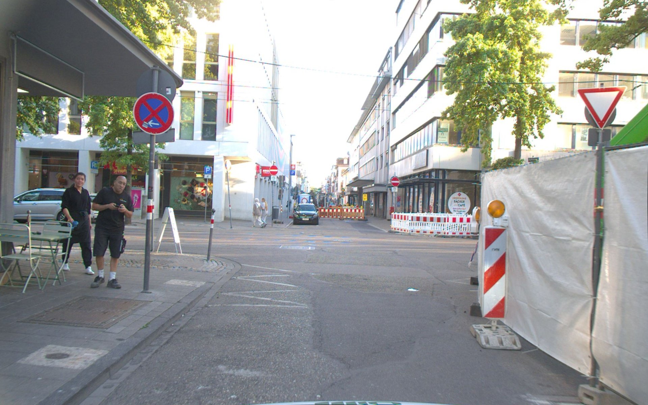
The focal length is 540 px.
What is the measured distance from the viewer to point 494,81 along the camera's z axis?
27.0 metres

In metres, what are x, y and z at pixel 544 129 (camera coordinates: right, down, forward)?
(13.29, -4.12, 33.70)

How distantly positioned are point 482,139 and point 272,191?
3024 cm

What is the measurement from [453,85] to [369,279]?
18.9 m

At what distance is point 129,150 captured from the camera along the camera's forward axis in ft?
93.0

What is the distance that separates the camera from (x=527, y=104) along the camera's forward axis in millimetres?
30052

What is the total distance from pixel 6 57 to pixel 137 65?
2.01 meters

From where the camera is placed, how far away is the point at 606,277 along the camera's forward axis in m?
4.29

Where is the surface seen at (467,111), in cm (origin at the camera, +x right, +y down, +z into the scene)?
(716, -433, 2819)

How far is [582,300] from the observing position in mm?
4672

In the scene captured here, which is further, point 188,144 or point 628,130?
point 188,144

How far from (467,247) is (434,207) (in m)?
12.8

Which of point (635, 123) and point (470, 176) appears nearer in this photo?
point (635, 123)

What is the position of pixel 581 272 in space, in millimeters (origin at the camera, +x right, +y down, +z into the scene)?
(2171, 603, 4689)

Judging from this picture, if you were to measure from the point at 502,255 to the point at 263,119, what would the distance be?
3657cm

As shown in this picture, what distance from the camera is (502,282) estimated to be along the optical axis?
20.8 feet

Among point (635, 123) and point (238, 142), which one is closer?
point (635, 123)

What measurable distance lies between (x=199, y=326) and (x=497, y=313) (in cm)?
363

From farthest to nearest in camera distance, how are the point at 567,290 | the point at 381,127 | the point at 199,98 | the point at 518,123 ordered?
the point at 381,127 → the point at 199,98 → the point at 518,123 → the point at 567,290

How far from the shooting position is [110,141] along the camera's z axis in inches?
1146

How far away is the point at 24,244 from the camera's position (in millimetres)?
7311

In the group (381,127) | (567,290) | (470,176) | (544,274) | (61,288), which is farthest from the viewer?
(381,127)

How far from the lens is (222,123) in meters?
32.8
